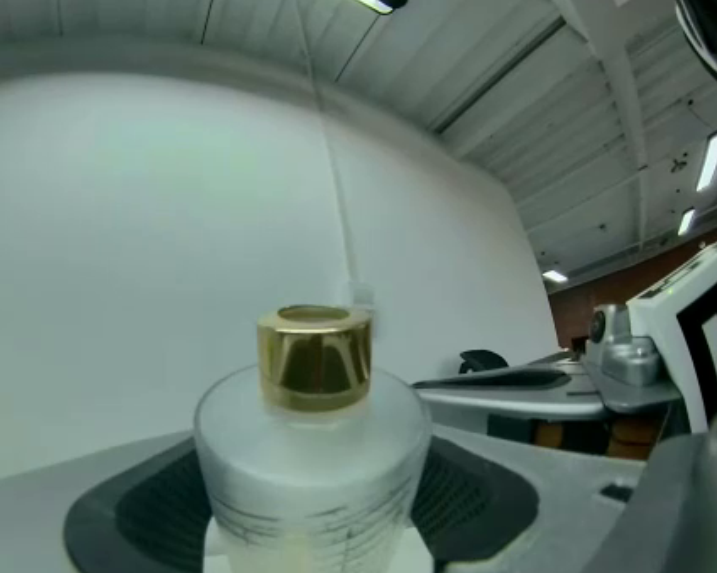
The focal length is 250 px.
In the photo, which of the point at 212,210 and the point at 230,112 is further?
the point at 230,112

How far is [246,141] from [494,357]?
42.01 inches

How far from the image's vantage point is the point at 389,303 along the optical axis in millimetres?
800

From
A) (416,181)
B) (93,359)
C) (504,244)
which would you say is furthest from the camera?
(504,244)

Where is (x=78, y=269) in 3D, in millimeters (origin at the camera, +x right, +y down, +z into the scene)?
(-561, -51, 336)

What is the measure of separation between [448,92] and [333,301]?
1.507m

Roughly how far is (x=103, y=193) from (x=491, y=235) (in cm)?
172.9

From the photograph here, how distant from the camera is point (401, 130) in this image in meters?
1.292

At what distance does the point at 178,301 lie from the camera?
0.451 meters

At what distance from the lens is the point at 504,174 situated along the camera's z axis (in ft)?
6.810

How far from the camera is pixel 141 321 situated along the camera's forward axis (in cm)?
39.3

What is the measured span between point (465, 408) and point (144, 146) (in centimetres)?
83.2

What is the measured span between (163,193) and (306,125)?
607 millimetres

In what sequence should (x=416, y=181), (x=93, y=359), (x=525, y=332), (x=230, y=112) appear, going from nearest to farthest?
(x=93, y=359), (x=230, y=112), (x=416, y=181), (x=525, y=332)

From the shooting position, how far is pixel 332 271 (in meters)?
0.709

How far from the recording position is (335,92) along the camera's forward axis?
3.583 feet

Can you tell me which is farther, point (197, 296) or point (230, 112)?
point (230, 112)

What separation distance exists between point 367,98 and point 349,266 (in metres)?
1.076

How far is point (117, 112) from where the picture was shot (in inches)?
17.98

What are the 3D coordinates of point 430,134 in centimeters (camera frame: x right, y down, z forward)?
(47.0, -95.2, 150.8)

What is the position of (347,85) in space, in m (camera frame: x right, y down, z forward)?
(-0.021, -1.088, 1.210)

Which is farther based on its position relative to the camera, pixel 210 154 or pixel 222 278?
pixel 210 154

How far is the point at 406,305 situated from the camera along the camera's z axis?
33.21 inches
